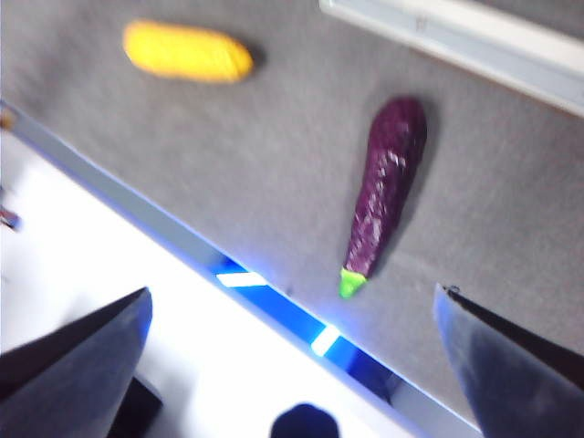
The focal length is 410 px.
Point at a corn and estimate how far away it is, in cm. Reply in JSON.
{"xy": [188, 53], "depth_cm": 36.5}
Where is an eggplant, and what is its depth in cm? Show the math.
Pixel: (382, 192)
Edges: (368, 278), (405, 97)
Size in pixels = sqrt((405 - 368)^2 + (278 - 97)^2) = 185 px
Actual size: about 14.5 cm
Depth = focal length * actual size / size in pixels = 410 * 14.5 / 185 = 32.1 cm
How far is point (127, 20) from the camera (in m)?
0.44
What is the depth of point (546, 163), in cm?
30.9
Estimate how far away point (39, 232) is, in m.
0.47
